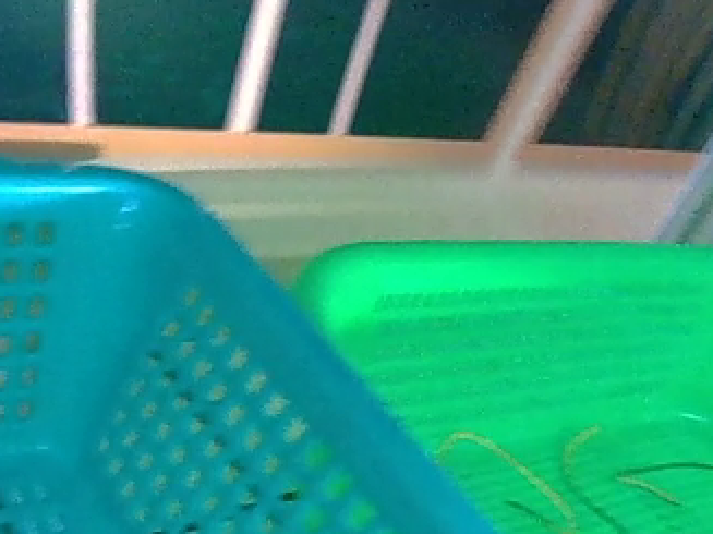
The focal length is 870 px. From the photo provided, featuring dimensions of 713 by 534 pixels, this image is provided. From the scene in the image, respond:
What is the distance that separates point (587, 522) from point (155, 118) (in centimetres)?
25.8

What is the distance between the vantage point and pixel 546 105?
0.481 m

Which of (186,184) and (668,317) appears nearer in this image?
(186,184)

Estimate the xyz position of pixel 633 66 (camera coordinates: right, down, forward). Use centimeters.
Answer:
(15.5, -11.4, 51.3)

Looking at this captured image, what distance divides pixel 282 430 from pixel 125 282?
3.28 inches

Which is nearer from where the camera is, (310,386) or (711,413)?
(310,386)

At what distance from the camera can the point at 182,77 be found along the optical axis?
0.316m

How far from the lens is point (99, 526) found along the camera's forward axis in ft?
0.928

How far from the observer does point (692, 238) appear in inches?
26.35

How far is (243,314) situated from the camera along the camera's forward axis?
0.855 feet

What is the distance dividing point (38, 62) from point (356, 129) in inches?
6.27

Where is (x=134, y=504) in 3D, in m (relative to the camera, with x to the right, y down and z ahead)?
(-0.073, 0.078, 0.276)

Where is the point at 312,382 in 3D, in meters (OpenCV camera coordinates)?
(-0.013, 0.032, 0.238)

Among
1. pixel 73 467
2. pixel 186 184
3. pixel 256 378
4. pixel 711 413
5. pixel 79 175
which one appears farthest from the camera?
pixel 711 413

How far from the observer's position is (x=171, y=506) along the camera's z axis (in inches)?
10.49

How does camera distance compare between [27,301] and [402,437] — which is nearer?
[402,437]

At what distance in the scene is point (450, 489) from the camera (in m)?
0.215

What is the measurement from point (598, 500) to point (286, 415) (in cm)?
22.8

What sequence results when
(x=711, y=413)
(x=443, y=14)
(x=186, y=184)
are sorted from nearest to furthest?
1. (x=186, y=184)
2. (x=443, y=14)
3. (x=711, y=413)

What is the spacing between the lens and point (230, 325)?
262 mm

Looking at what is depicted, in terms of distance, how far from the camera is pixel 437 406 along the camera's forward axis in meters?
0.388

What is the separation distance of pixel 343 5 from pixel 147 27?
0.287ft

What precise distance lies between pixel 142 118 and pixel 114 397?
0.339 feet
